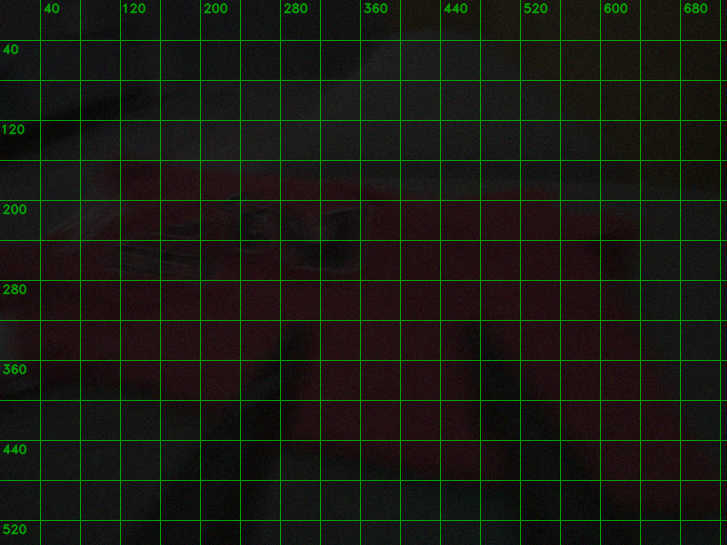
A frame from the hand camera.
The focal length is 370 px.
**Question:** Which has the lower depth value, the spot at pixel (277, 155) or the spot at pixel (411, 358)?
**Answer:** The spot at pixel (411, 358)

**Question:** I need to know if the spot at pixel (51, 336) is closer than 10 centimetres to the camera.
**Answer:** No

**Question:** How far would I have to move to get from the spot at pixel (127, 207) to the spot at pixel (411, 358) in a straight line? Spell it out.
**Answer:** Twenty-eight centimetres

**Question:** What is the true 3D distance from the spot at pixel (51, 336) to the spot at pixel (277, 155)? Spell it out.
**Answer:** Forty-five centimetres

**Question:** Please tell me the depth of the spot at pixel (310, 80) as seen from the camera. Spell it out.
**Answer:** Three hundred eighteen centimetres

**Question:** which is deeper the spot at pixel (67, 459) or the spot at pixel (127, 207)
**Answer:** The spot at pixel (127, 207)

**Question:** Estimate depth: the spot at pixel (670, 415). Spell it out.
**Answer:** Thirteen centimetres

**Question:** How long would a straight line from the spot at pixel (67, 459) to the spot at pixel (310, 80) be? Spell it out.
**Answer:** Three hundred forty-six centimetres

